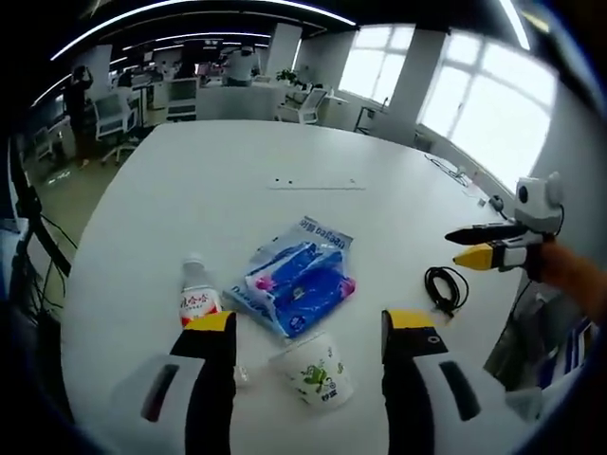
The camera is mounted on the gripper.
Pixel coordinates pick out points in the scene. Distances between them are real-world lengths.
Question: Straight-line distance, the spot at column 421, row 305 to the spot at column 273, row 313?
Answer: It's about 266 mm.

Question: For my depth test, please say which of the spot at column 211, row 108 and the spot at column 273, row 313 is the farther object.
Answer: The more distant is the spot at column 211, row 108.

Question: does the spot at column 448, row 226 sit closer to the lens than the spot at column 467, row 229 does
True or false?
Answer: False

Question: Calculate the distance from the spot at column 169, row 282 to the spot at column 448, row 226.
Answer: Around 754 mm.

Question: What's the range from the camera to the spot at column 420, row 152?
Answer: 1355 mm, roughly.

Question: Please verify whether the lens is less than 700 mm from the spot at column 421, row 305. True or false?
Answer: True

Question: what is distance of the spot at column 169, row 282 to the camera
Answer: It's 230 mm away.

Question: Distance of the spot at column 467, row 229 relative to the spot at column 211, row 108?
Answer: That's roughly 1121 mm.

